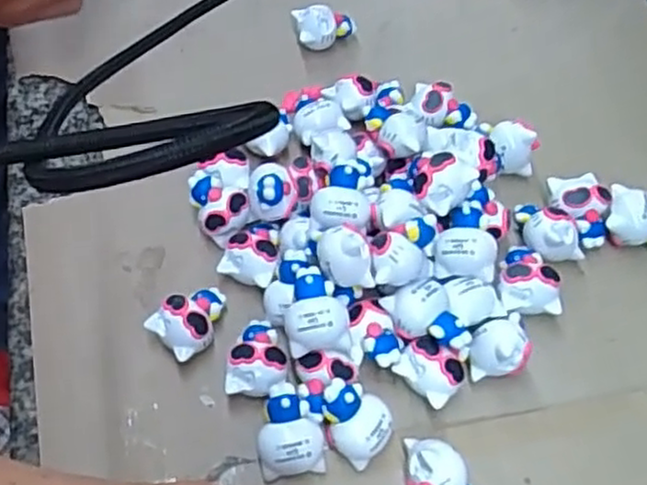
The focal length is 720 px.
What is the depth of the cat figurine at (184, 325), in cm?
31.0
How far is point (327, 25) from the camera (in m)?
0.391
